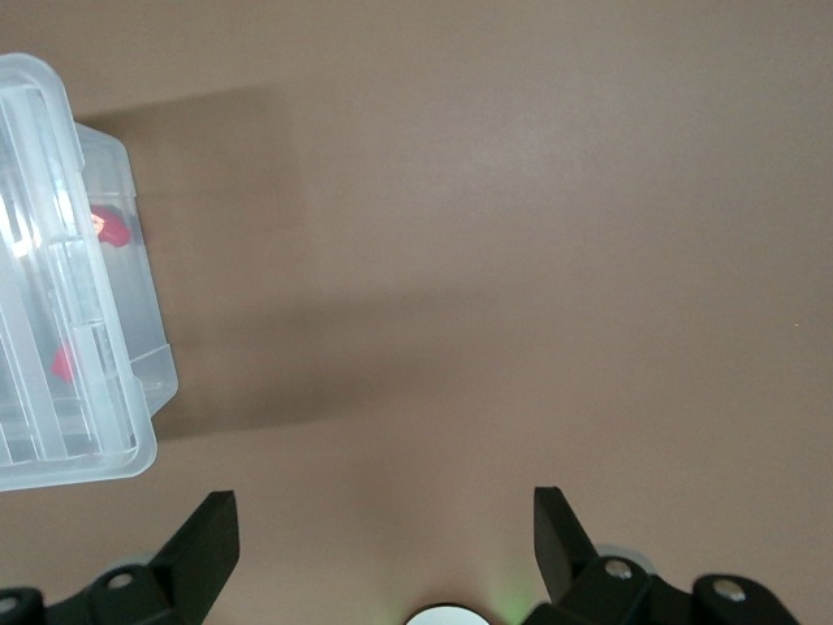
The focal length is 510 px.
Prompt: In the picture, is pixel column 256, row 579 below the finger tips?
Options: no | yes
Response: yes

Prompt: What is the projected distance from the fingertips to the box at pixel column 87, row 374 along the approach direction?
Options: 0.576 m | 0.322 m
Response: 0.322 m

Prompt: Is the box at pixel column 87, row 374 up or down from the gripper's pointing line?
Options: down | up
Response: down

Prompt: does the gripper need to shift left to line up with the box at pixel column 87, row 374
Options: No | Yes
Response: Yes

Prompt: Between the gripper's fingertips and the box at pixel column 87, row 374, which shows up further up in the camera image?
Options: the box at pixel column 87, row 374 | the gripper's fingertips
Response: the box at pixel column 87, row 374

